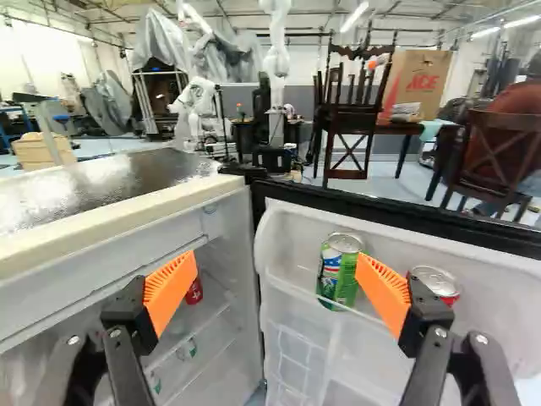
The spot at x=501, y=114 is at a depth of 1.13 meters.
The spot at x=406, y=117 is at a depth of 1.82 meters.
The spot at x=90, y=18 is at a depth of 5.59 meters.
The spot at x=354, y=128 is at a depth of 1.82 meters.
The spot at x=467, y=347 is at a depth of 0.10 meters.
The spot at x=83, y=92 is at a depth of 5.59 meters.
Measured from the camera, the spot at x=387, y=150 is 3.63 meters away.
